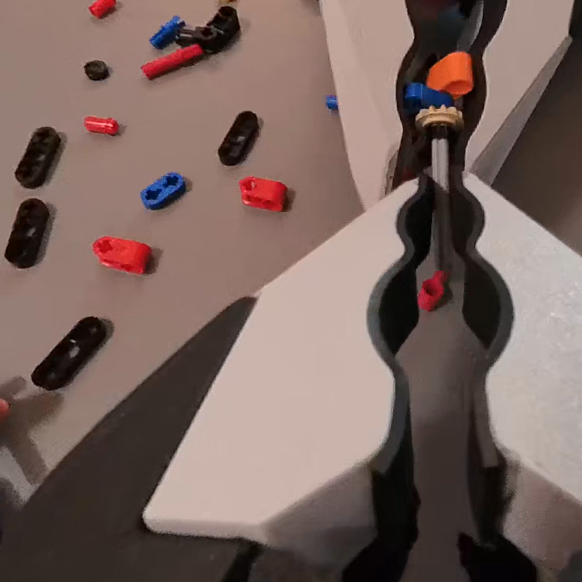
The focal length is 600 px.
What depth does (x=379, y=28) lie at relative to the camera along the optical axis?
140 millimetres

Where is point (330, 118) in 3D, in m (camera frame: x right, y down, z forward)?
(0.017, -0.068, 0.233)

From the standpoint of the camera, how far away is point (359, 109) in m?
0.145

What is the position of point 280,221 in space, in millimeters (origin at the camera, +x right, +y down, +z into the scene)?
(-2, -25, 215)

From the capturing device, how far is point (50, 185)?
0.745ft

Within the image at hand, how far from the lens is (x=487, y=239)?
0.336ft

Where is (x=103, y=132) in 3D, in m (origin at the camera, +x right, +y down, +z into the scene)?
(-0.062, -0.058, 0.233)

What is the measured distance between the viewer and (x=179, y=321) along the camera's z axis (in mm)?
203

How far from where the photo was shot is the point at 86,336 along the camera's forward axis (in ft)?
0.658

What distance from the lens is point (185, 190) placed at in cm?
22.3

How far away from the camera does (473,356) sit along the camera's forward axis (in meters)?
0.190

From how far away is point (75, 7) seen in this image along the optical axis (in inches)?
10.33
